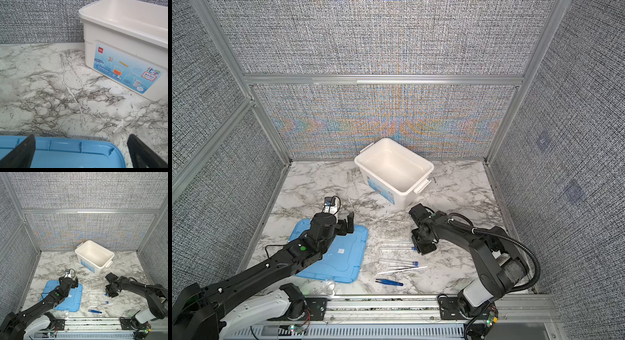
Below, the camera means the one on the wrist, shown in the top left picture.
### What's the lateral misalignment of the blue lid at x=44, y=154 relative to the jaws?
7.9 cm to the left.

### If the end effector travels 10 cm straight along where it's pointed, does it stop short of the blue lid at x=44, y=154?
No.

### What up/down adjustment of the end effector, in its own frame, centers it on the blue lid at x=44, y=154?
12.9 cm down.

